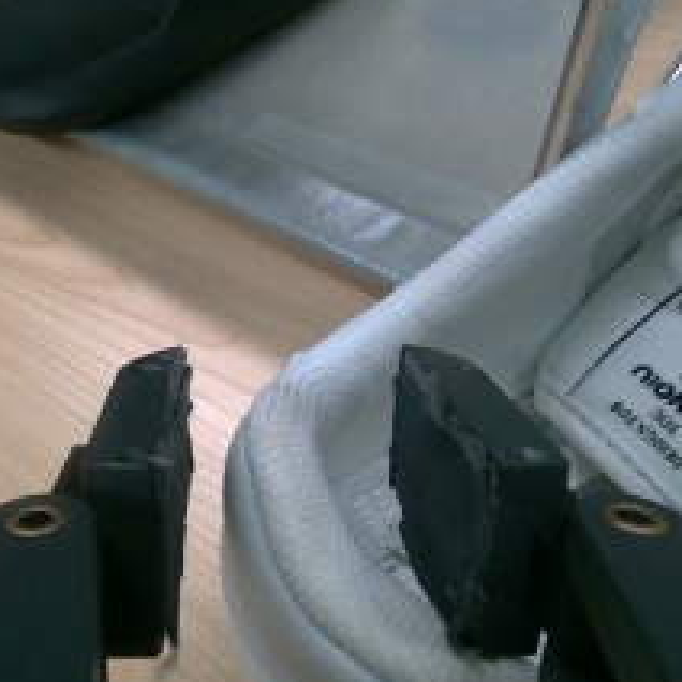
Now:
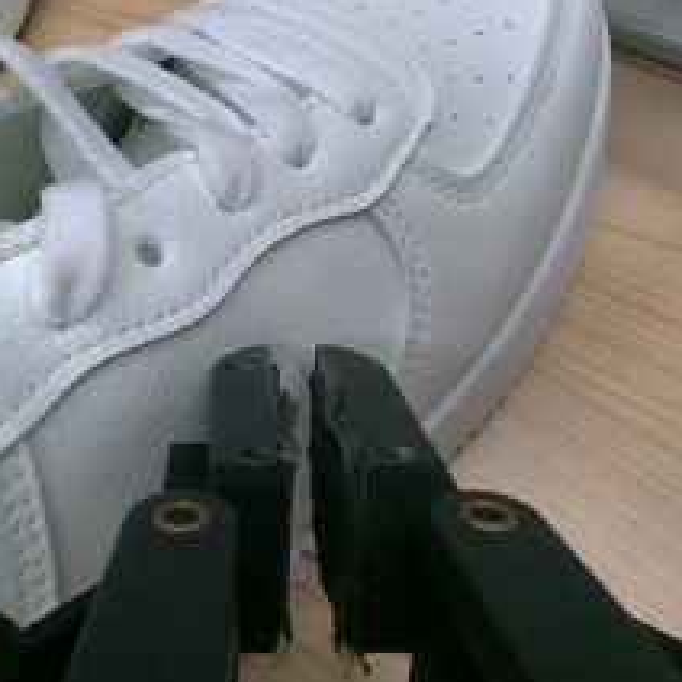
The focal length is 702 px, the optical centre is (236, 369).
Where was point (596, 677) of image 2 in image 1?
on the gripper
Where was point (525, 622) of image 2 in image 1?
on the gripper
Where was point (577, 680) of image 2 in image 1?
on the gripper
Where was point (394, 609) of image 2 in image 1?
on the gripper
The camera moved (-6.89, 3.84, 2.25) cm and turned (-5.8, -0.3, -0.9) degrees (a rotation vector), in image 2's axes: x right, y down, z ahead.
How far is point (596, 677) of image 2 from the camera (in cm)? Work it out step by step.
In image 1: it moves with the camera, so can't triangulate
Estimated depth ≈ 4.9 cm
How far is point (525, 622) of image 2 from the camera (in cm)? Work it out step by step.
In image 1: it moves with the camera, so can't triangulate
Estimated depth ≈ 5.5 cm
